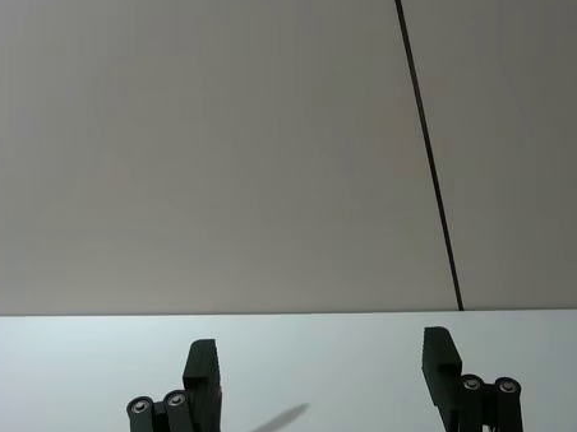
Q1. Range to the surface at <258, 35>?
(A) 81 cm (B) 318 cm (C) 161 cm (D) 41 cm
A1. (D)

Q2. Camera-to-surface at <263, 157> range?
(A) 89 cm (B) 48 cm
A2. (B)

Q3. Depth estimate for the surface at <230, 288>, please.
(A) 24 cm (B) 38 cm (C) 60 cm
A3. (C)

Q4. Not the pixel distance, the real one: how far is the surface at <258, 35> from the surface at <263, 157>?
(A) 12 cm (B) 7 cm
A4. (A)

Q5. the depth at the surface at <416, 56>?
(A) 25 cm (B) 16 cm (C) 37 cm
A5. (C)

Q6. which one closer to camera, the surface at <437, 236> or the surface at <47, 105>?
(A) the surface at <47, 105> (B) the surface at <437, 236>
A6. (B)

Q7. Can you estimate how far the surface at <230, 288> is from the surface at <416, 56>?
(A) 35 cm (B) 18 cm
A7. (A)

